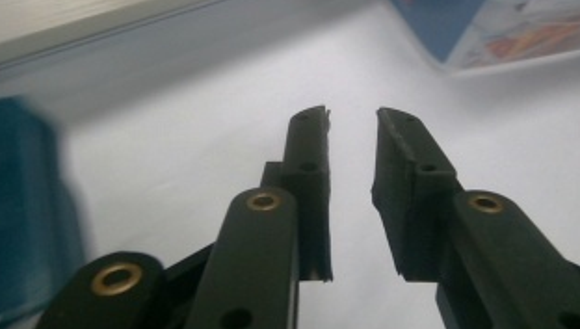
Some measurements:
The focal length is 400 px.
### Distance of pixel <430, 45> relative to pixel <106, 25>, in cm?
17.1 cm

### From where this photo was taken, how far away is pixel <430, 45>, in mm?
228 mm

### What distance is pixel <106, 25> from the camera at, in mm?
195 mm

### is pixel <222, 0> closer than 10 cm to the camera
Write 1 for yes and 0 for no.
0

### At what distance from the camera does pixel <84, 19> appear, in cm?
18.8 cm

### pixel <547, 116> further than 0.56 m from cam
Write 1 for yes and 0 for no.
0

